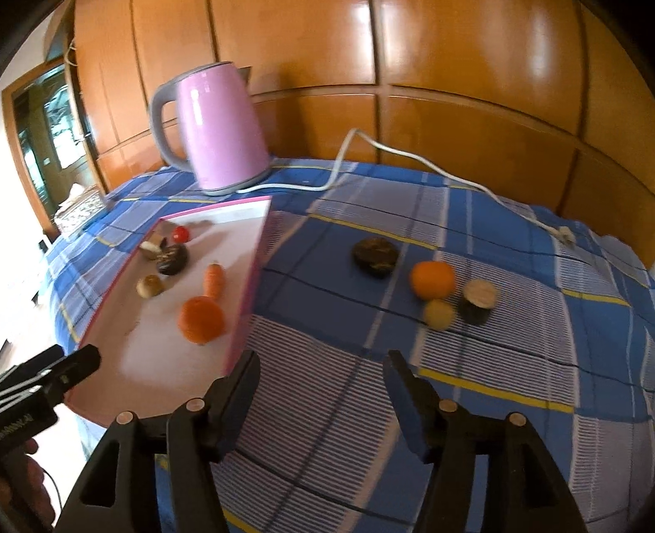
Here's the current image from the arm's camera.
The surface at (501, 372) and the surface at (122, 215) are 743mm apart.
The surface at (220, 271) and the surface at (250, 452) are 163mm apart.
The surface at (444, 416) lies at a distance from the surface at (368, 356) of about 118mm.
